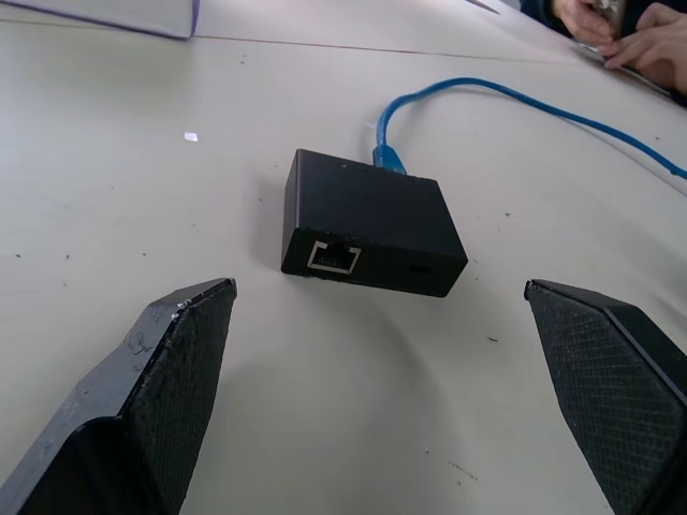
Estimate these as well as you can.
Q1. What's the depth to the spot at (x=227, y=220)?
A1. About 14.2 cm.

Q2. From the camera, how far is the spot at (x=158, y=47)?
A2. About 21.8 cm.

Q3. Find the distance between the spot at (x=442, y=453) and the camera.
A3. About 11.0 cm.

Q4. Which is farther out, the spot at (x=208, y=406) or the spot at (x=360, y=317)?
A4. The spot at (x=360, y=317).

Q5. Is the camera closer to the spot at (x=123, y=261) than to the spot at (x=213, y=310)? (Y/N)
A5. N.

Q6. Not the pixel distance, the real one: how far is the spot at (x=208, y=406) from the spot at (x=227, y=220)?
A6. About 7.4 cm.

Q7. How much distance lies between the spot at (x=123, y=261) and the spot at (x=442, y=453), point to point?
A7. About 10.2 cm.

